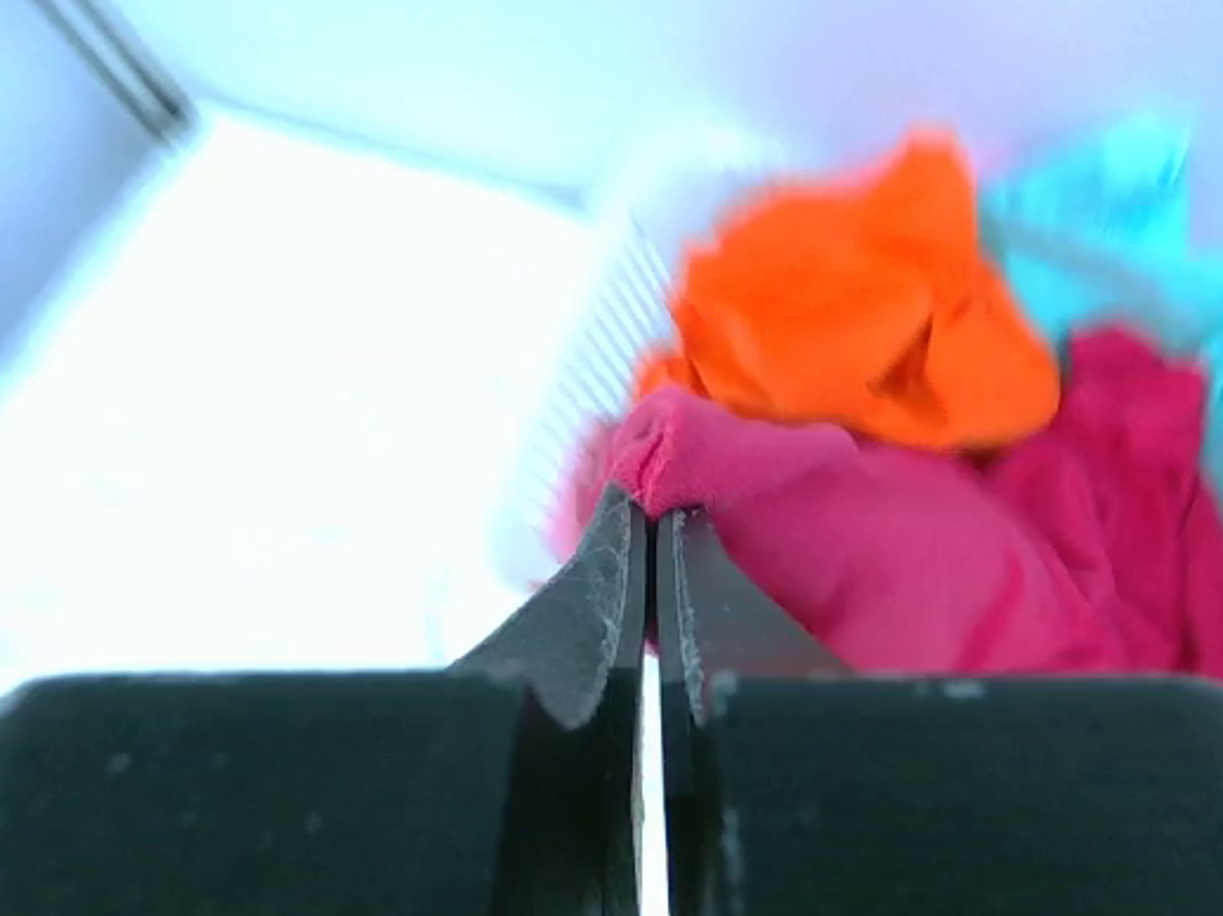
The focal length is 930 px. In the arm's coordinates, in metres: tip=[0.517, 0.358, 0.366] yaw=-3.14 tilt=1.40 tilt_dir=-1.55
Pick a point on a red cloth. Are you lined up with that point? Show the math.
Red cloth: pixel (1073, 558)
Spot straight below the gripper: (728, 778)
Gap right in the picture ≈ 0.142 m
Gap up in the picture ≈ 0.066 m
Picture right, in the arm's axes = (cos(yaw), sin(yaw)) = (cos(-3.14), sin(-3.14)) = (-1.000, -0.002)
Picture up, in the arm's axes = (-sin(yaw), cos(yaw)) = (0.002, -1.000)
Move = gap right × picture right + gap up × picture up = 0.142 × (-1.000, -0.002) + 0.066 × (0.002, -1.000) = (-0.142, -0.066) m
New position = tip + move = (0.517, 0.358) + (-0.142, -0.066) = (0.375, 0.292) m
Length of the move = √((-0.142)² + (-0.066)²) = 0.157 m
Lined up (within 0.02 m)? 0.157 ≥ 0.02, so no
